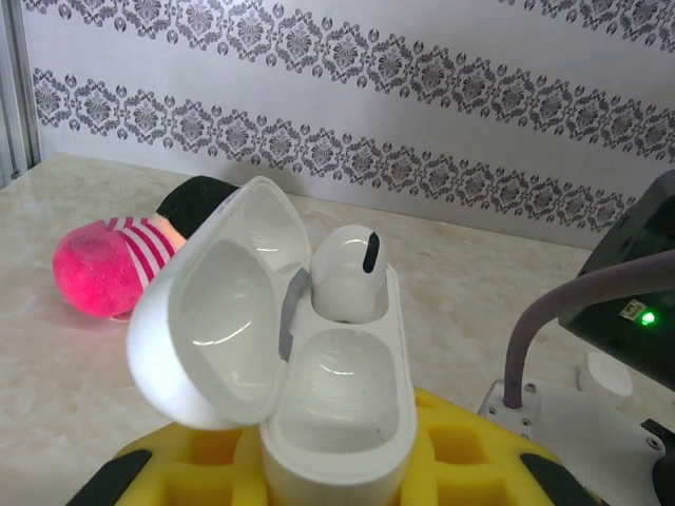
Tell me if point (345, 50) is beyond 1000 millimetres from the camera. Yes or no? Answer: no
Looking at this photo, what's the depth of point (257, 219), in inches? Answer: 3 inches
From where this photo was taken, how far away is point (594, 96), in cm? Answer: 57 centimetres
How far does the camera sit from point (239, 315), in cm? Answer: 6 centimetres
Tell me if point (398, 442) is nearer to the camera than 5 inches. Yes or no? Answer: yes
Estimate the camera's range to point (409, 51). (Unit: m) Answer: 0.53 metres
